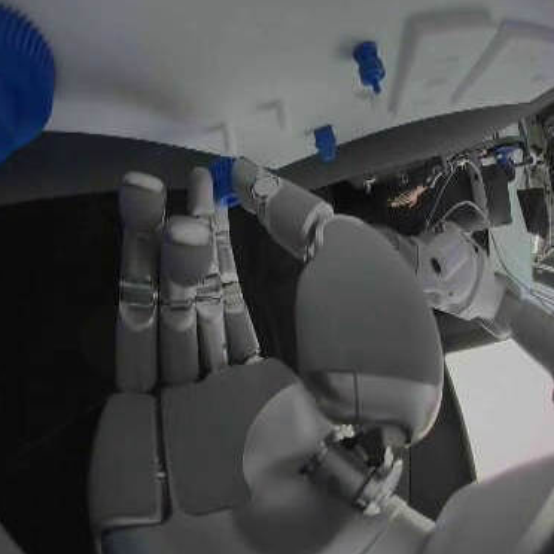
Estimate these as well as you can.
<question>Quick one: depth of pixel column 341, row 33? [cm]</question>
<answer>6.4 cm or so.</answer>
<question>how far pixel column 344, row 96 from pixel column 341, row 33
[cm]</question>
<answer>Close to 6.3 cm.</answer>
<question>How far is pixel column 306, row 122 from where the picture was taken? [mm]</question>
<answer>I'd say 156 mm.</answer>
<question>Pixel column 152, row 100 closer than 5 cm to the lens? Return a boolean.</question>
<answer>false</answer>
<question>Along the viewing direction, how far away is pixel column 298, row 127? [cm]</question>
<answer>Around 16.2 cm.</answer>
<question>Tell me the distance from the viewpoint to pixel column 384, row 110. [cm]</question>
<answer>15.2 cm, roughly.</answer>
